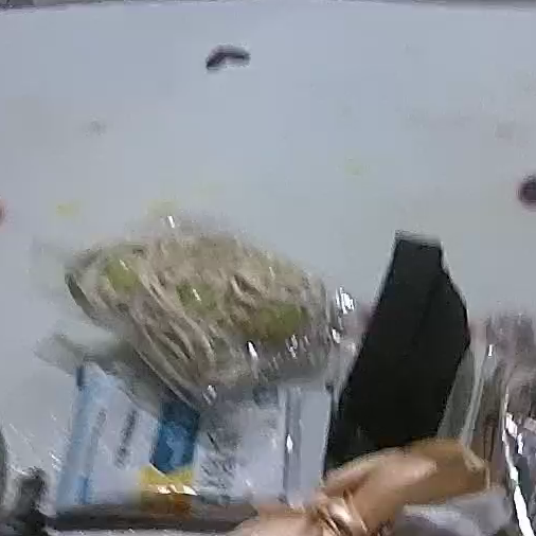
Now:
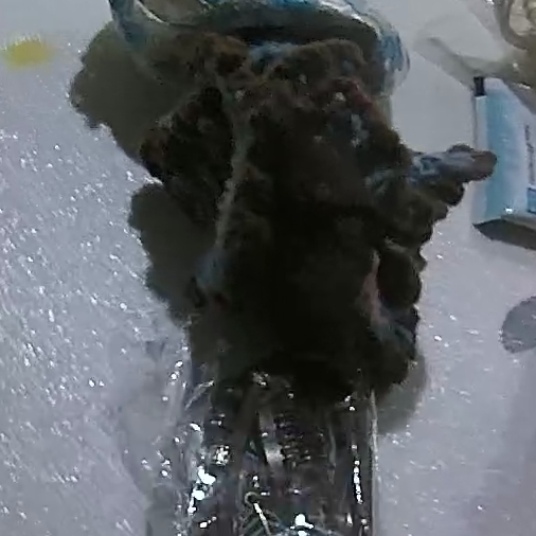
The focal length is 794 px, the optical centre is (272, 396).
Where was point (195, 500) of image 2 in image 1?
out of view
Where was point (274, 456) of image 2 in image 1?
out of view
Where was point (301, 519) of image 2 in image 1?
out of view
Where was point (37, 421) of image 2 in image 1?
out of view
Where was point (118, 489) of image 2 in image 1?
out of view
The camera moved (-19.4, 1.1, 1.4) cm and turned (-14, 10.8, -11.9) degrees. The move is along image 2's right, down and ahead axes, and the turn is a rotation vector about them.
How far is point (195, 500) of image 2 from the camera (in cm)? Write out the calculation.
Same point in image 1: out of view, so can't triangulate
Estimated depth ~ 16.6 cm
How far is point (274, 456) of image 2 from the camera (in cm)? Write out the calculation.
Same point in image 1: out of view, so can't triangulate
Estimated depth ~ 16.5 cm
